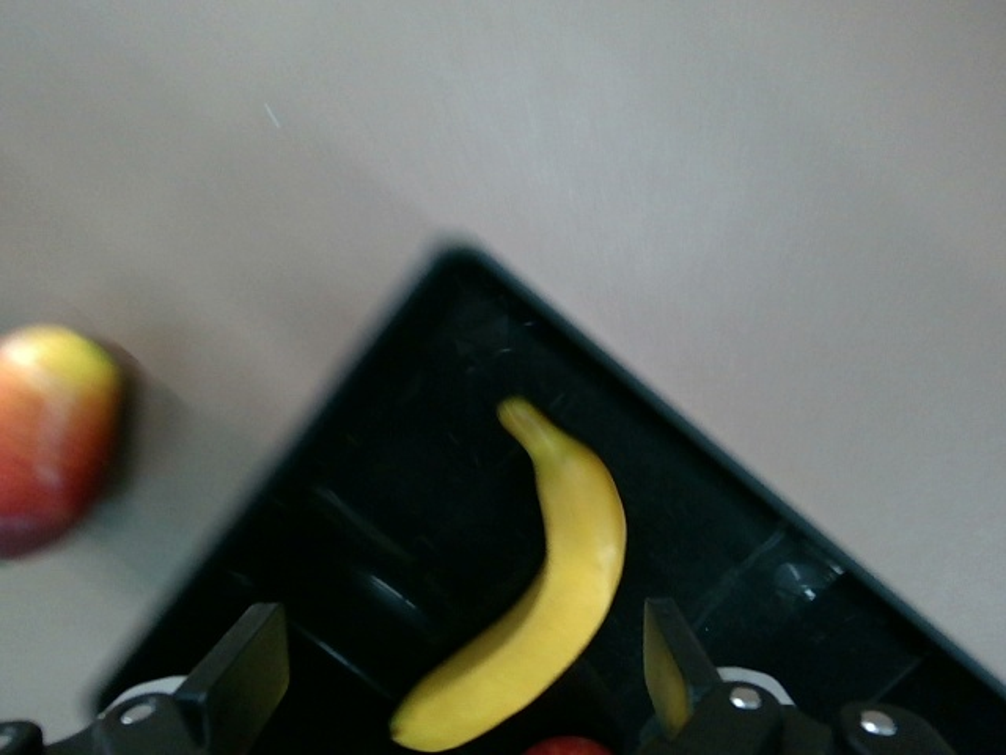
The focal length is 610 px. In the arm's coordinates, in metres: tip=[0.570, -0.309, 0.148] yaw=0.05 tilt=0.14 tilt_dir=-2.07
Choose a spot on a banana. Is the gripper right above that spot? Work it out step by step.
Banana: pixel (491, 680)
Where the gripper would land: (509, 445)
Offset right in the picture ≈ -0.009 m
Offset up in the picture ≈ -0.111 m
Picture right, in the arm's axes = (cos(yaw), sin(yaw)) = (cos(0.05), sin(0.05)) = (0.999, 0.050)
Picture up, in the arm's axes = (-sin(yaw), cos(yaw)) = (-0.050, 0.999)
Move = offset right × picture right + offset up × picture up = -0.009 × (0.999, 0.050) + (-0.111) × (-0.050, 0.999) = (-0.003, -0.111) m
Target = tip + move = (0.570, -0.309) + (-0.003, -0.111) = (0.567, -0.420) m
Length of the move = √((-0.003)² + (-0.111)²) = 0.111 m
Lined up (within 0.02 m)? 0.111 ≥ 0.02, so no
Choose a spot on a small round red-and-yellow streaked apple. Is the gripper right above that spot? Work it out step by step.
Small round red-and-yellow streaked apple: pixel (60, 381)
Where the gripper would land: (509, 445)
Offset right in the picture ≈ -0.207 m
Offset up in the picture ≈ 0.041 m
Picture right, in the arm's axes = (cos(yaw), sin(yaw)) = (cos(0.05), sin(0.05)) = (0.999, 0.050)
Picture up, in the arm's axes = (-sin(yaw), cos(yaw)) = (-0.050, 0.999)
Move = offset right × picture right + offset up × picture up = -0.207 × (0.999, 0.050) + 0.041 × (-0.050, 0.999) = (-0.209, 0.031) m
Target = tip + move = (0.570, -0.309) + (-0.209, 0.031) = (0.361, -0.278) m
Length of the move = √((-0.209)² + 0.031²) = 0.211 m
Lined up (within 0.02 m)? 0.211 ≥ 0.02, so no
